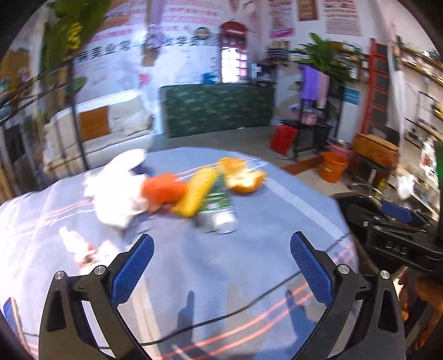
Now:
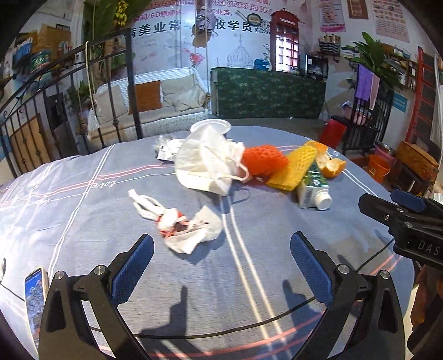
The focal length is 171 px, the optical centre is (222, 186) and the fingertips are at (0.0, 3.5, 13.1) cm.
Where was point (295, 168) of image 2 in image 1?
[192, 194]
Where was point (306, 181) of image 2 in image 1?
[204, 206]
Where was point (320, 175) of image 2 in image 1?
[224, 196]
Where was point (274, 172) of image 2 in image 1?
[178, 199]
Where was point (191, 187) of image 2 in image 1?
[104, 222]
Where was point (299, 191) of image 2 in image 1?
[198, 216]
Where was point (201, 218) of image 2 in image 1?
[102, 252]
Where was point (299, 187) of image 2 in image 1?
[199, 213]
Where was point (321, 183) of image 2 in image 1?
[222, 205]
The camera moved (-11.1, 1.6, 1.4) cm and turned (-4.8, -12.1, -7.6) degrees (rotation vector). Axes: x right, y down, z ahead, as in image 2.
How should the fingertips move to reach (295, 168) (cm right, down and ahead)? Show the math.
Same point in image 1: (192, 194)
Lens distortion: too large to triangulate
Depth by eye ≈ 26.7 cm
Right of the camera ≈ 12.2 cm
Down from the camera ≈ -3.0 cm
From the fingertips = (right, down, depth) − fingertips = (12.2, -3.0, 26.7) − (0.0, 3.5, 13.1) = (12.2, -6.5, 13.6) cm
Between the fingers? no
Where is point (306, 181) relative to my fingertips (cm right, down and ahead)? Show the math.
Same point in image 1: (204, 206)
Lens distortion: too large to triangulate
Depth by eye ≈ 25.2 cm
Right of the camera ≈ 13.5 cm
Down from the camera ≈ -0.8 cm
From the fingertips = (right, down, depth) − fingertips = (13.5, -0.8, 25.2) − (0.0, 3.5, 13.1) = (13.5, -4.3, 12.1) cm
Between the fingers? no
